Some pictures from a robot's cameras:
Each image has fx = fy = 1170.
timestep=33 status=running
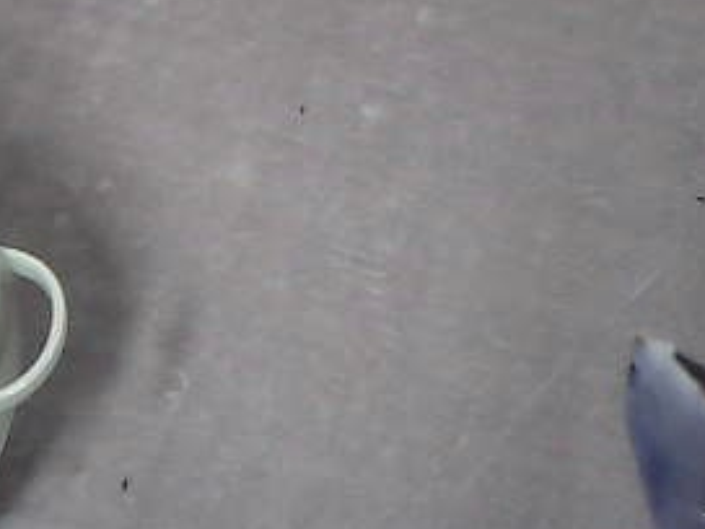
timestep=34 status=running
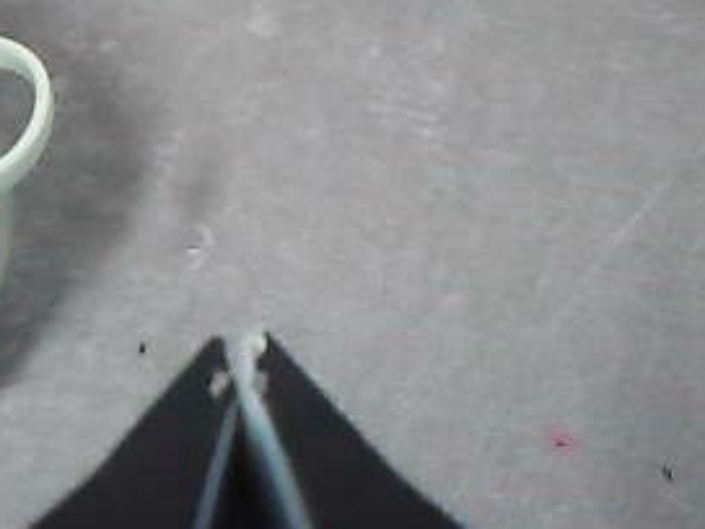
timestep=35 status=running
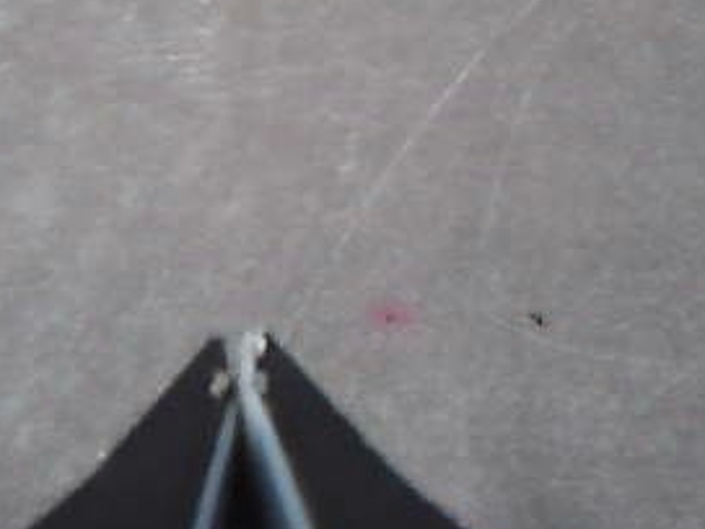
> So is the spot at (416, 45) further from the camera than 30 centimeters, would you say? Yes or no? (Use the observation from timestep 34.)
yes
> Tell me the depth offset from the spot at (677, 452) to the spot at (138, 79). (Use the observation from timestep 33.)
53.8 centimeters
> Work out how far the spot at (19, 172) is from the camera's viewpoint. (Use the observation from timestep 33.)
62.1 centimeters
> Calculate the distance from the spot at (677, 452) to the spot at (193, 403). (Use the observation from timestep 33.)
45.9 centimeters
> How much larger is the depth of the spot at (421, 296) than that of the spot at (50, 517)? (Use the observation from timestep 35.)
22.4 centimeters
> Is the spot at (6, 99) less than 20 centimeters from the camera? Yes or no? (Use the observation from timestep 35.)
no
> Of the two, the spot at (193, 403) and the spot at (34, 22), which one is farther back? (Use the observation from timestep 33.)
the spot at (34, 22)
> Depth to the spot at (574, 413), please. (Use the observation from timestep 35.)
27.9 centimeters
